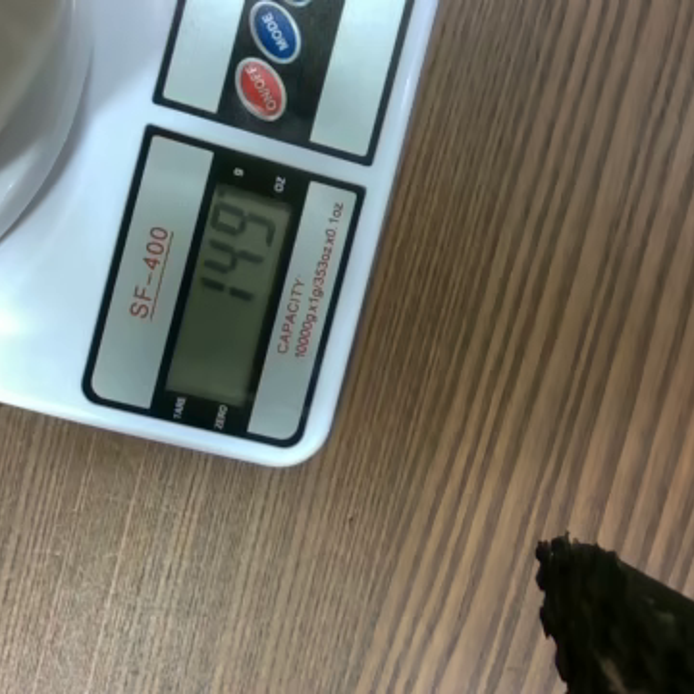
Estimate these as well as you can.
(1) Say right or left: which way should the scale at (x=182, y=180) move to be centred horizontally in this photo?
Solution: Right
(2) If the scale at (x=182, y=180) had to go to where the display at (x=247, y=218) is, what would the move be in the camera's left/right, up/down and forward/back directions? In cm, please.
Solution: Right 1.6 centimeters, down 0.9 centimeters, forward 0.2 centimeters
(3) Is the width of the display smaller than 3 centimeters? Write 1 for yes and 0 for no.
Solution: 1
